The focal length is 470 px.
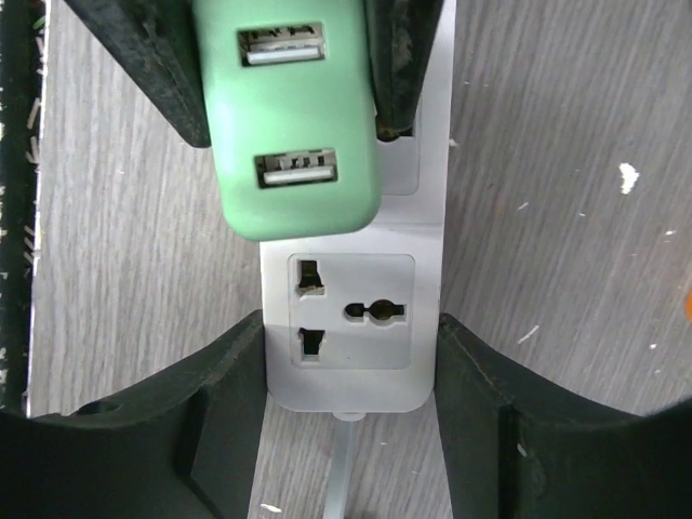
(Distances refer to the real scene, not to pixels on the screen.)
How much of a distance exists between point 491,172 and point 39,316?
0.163 meters

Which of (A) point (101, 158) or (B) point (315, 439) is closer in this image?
(A) point (101, 158)

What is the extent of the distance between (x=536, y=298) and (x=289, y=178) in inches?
4.98

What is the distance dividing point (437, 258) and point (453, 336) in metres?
0.020

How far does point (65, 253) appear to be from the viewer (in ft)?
0.519

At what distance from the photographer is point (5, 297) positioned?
0.162m

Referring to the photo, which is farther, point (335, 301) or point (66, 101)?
point (66, 101)

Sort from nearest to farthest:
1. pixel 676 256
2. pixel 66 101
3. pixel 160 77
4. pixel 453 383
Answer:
1. pixel 160 77
2. pixel 453 383
3. pixel 66 101
4. pixel 676 256

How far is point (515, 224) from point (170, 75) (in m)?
0.126

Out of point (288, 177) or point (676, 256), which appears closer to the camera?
point (288, 177)

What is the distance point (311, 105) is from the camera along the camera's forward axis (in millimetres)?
70

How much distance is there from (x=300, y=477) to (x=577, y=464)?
157mm

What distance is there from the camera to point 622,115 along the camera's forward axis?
15.1 centimetres

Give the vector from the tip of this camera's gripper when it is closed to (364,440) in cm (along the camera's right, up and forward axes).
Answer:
(0.6, -5.1, 3.3)

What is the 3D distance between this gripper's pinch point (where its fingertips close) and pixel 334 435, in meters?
0.058

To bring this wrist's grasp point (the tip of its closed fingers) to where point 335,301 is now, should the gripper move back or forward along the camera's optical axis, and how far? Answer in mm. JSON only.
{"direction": "back", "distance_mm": 28}

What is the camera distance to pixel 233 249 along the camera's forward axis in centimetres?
15.9

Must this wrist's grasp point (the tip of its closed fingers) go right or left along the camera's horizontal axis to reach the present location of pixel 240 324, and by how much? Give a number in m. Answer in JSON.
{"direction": "left", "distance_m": 0.030}

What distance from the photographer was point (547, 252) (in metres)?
0.163

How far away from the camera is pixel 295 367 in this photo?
0.127 meters

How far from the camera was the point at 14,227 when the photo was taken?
0.157 m

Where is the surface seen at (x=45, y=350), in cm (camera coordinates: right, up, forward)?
(-10.6, -3.2, 16.7)

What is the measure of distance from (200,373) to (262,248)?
0.038 meters

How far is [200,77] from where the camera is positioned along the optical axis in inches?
2.80

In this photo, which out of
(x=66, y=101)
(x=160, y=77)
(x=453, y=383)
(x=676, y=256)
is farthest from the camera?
(x=676, y=256)

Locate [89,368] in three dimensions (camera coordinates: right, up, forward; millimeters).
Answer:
(-92, -39, 170)

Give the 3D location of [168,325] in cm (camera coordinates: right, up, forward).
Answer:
(-6.3, -2.4, 16.6)
